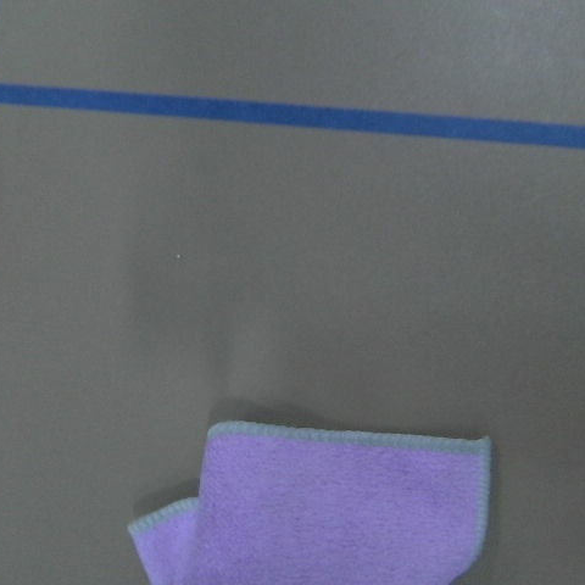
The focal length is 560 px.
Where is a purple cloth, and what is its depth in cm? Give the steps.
Location: (305, 506)
Opposite edges: (177, 503), (486, 503)
Size in pixels = 486 - 177 = 309 px
Real size ≈ 13.2 cm
Distance from the camera = focal length * real size / size in pixels = 560 * 13.2 / 309 = 23.9 cm
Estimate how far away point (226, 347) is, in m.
0.256
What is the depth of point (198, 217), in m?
0.261
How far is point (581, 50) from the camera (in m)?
0.244
